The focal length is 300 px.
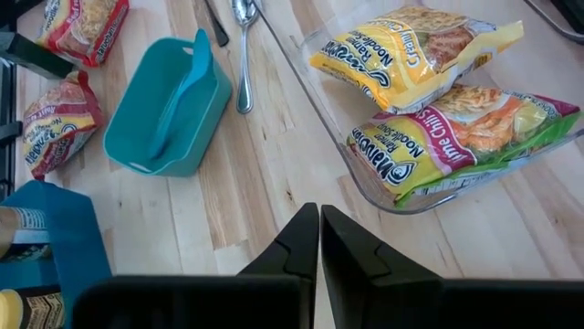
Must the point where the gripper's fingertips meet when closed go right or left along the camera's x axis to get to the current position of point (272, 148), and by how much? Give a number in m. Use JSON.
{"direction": "left", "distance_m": 0.033}

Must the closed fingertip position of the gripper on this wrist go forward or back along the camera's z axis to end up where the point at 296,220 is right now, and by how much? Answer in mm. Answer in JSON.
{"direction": "back", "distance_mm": 22}

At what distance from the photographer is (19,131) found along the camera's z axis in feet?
1.569

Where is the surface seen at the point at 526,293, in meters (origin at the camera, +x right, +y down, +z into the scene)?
(0.027, 0.015, 0.034)

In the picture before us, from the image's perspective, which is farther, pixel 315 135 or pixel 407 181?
pixel 315 135

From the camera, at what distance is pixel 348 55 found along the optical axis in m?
0.250

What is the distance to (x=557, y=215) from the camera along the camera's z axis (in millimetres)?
238

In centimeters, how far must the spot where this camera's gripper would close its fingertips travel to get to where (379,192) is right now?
11.4

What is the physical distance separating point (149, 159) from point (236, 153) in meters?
0.118

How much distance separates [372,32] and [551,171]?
191 millimetres

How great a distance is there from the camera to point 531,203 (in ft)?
0.806

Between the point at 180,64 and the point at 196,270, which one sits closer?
the point at 196,270

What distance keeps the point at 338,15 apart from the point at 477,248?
0.287 m

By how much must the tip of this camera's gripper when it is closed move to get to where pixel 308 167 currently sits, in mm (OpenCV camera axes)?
(7, -16, 206)

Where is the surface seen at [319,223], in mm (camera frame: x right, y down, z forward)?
(9, 18, 91)

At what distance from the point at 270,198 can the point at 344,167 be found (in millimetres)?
86

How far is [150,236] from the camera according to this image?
0.358 metres

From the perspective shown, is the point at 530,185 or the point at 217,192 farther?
the point at 217,192

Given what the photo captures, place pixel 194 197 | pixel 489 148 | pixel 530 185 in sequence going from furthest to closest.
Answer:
1. pixel 194 197
2. pixel 530 185
3. pixel 489 148

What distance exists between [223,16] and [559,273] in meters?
0.456

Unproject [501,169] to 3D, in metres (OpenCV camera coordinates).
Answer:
(0.123, 0.003, 0.172)

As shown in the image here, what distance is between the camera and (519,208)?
0.812ft

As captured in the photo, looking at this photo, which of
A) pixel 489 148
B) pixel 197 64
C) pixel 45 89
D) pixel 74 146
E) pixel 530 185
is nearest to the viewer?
pixel 489 148

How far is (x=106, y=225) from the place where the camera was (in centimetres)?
38.3

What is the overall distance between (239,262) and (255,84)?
208mm

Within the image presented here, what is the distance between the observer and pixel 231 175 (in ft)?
1.125

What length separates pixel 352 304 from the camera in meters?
0.068
